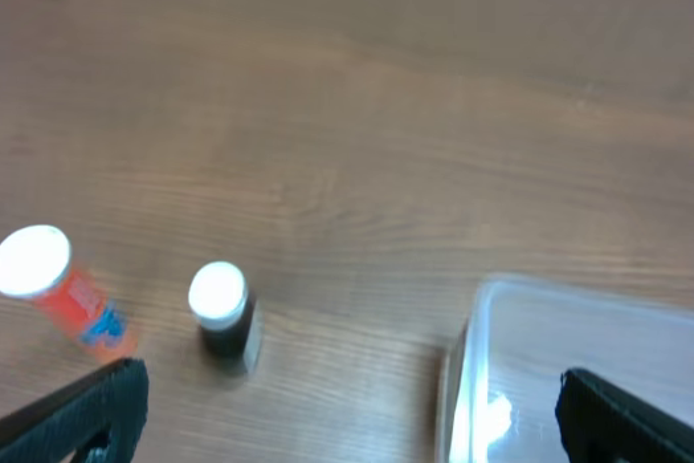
Prompt: how much to nudge the hand left or right for the red bottle @ (52, 289)
Use cm. Just the number. Use signs: + is left.
Response: +15.3

Prompt: How far is it, along the gripper's heading, from the fingertips to the red bottle @ (52, 289), in cm? Just the number.
Response: 11.2

